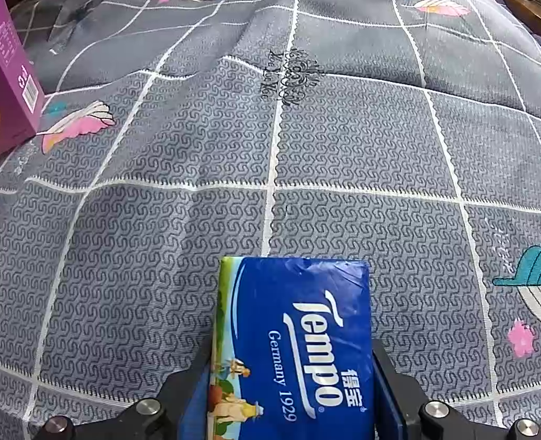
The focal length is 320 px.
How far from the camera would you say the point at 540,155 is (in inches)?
7.24

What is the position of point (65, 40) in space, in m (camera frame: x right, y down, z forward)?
(-0.254, -0.231, 0.295)

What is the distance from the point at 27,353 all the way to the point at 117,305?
5.7 centimetres

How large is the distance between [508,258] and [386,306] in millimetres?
82

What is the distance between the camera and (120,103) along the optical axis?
199mm

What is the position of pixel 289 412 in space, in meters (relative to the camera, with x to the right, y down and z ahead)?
(0.005, 0.054, 0.079)

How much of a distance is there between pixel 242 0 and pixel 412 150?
322 mm

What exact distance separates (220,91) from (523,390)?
24.5cm

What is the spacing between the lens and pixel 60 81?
231mm

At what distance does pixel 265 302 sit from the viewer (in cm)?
9.5

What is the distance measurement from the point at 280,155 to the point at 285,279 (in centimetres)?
9.2

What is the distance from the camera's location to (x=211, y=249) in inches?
5.62

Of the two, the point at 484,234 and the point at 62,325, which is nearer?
the point at 62,325

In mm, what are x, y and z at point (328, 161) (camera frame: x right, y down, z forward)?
(31, -32, 172)

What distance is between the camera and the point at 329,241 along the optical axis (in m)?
0.145

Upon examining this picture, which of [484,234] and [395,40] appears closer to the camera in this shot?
[484,234]

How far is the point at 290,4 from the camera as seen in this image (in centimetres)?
27.9

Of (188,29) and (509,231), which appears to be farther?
(188,29)

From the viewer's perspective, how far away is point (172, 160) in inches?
6.75

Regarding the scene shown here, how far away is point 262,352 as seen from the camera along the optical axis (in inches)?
3.45

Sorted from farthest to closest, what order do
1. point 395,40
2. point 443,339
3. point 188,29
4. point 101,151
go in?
point 188,29
point 395,40
point 101,151
point 443,339

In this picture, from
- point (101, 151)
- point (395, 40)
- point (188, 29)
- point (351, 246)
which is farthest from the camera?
point (188, 29)

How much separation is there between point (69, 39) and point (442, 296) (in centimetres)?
45.1
